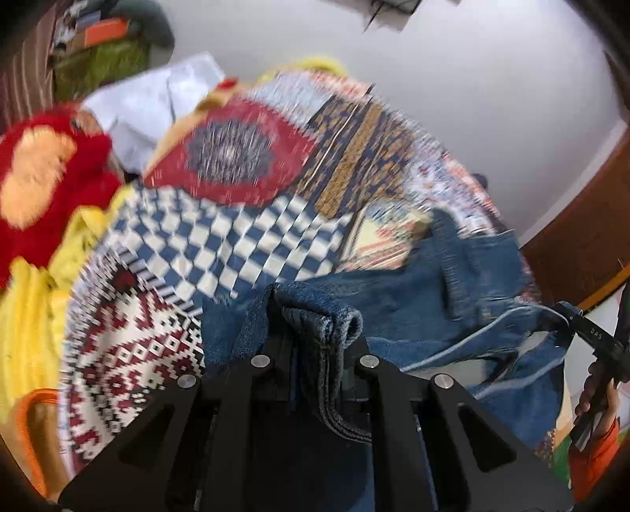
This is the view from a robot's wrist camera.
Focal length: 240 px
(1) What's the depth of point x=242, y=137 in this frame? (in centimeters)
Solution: 28.6 cm
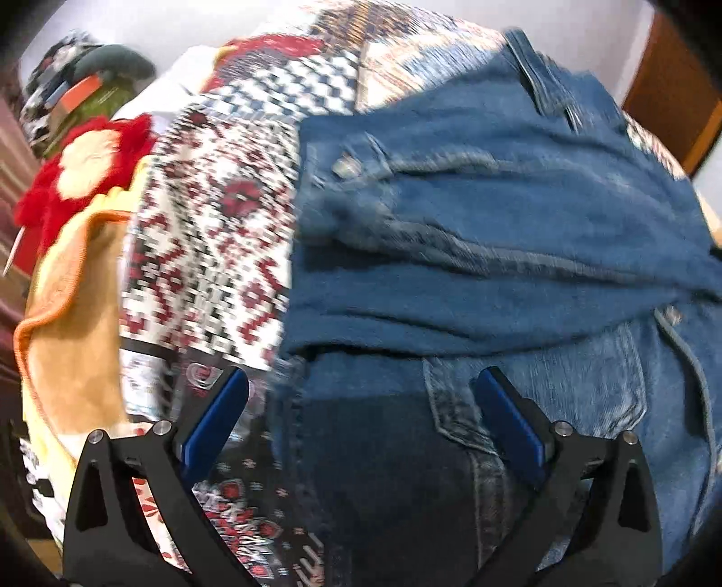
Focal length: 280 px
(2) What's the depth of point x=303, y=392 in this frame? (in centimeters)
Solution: 12.9 cm
